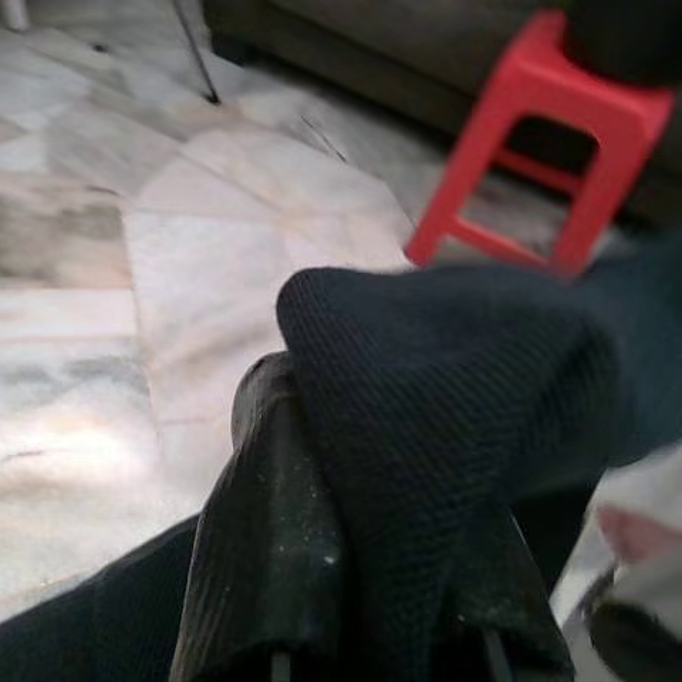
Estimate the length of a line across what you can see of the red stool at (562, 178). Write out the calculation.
Physical size ~ 30.1 cm
Endpoints: (468, 126), (617, 209)
Size in the image = sqrt((617 - 468)**2 + (209 - 126)**2) = 171 px
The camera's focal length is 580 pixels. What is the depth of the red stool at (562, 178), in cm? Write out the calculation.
Depth = focal length * physical size / size in the image = 580 * 30.1 / 171 = 102.1 cm
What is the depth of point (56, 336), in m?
1.007
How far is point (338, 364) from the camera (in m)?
0.066
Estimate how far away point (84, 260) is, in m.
1.122
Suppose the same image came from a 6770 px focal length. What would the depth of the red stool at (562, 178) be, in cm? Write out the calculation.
Depth = focal length * physical size / size in the image = 6770 * 30.1 / 171 = 1191.7 cm
